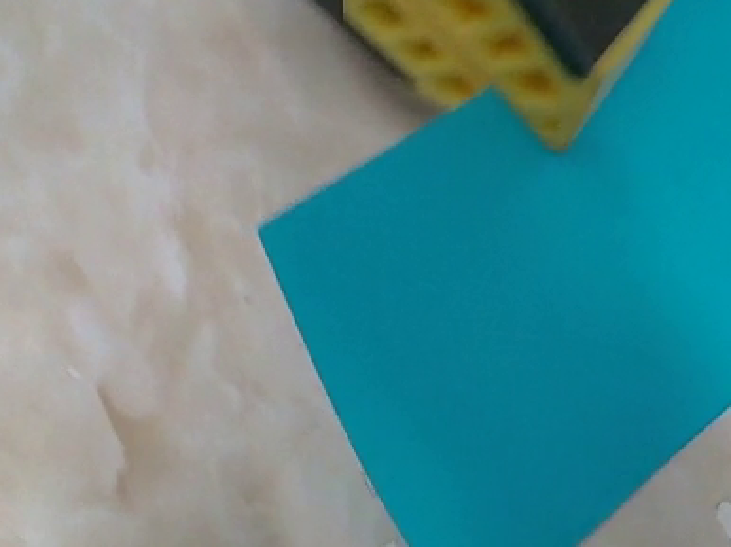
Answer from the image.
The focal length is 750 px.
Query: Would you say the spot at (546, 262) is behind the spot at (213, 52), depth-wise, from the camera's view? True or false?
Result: false
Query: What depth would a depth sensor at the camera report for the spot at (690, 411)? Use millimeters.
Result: 175 mm
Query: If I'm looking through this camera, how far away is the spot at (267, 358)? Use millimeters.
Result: 171 mm
